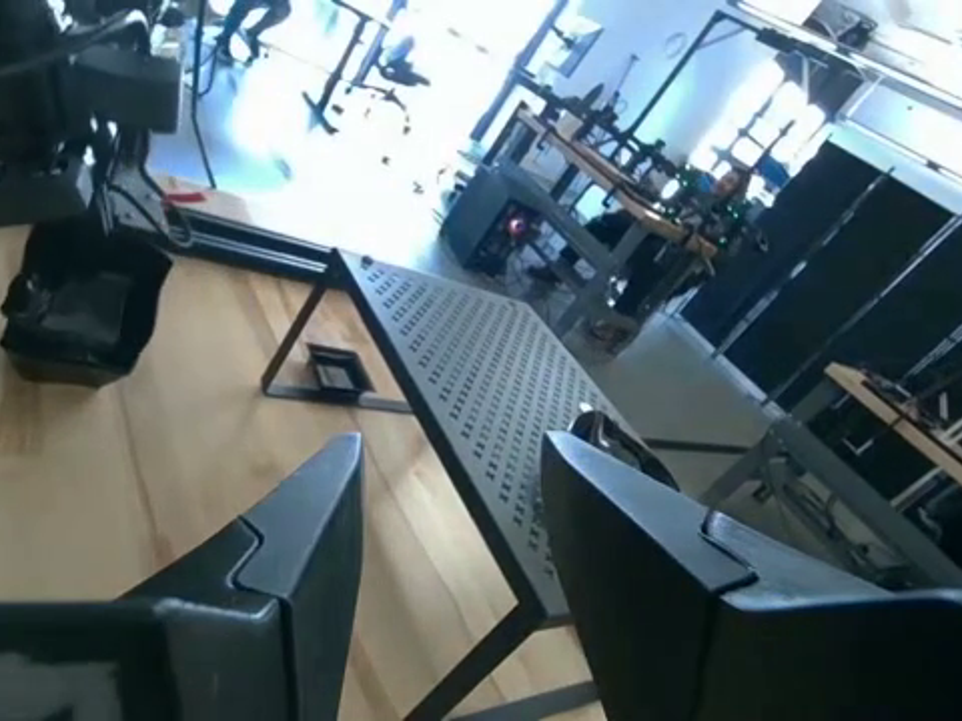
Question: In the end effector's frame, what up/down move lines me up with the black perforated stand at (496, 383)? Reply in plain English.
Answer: The gripper's vertical error to the black perforated stand at (496, 383), expressed in its own frame, is 12.9 cm down.

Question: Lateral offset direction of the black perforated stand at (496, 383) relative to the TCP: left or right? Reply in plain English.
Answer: For alignment with the black perforated stand at (496, 383), the direction of travel is right.

